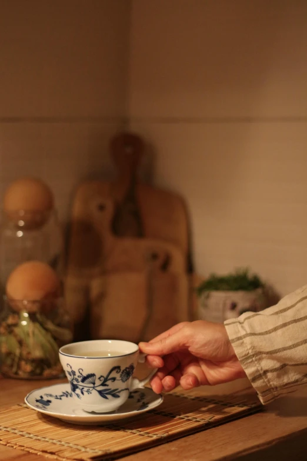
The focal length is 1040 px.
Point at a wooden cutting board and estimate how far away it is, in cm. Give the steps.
Location: (127, 251)
Opposite edges: (122, 135), (131, 340)
Size in the image = sqrt((131 - 122)^2 + (340 - 135)^2) = 205 px
Physical size: about 32.3 cm
Depth = focal length * physical size / size in the image = 1040 * 32.3 / 205 = 163.9 cm
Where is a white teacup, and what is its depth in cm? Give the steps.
Location: (101, 372)
Opposite edges: (62, 366), (149, 379)
Size in the image = sqrt((149 - 62)^2 + (379 - 366)^2) = 88 px
Physical size: about 9.4 cm
Depth = focal length * physical size / size in the image = 1040 * 9.4 / 88 = 111.1 cm
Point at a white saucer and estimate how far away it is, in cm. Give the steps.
Location: (77, 415)
Opposite edges: (26, 403), (161, 403)
Size in the image = 161 - 26 = 135 px
Physical size: about 14.9 cm
Depth = focal length * physical size / size in the image = 1040 * 14.9 / 135 = 114.8 cm
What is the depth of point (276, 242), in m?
1.55
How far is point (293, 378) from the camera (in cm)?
117.2
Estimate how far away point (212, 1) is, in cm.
160.5
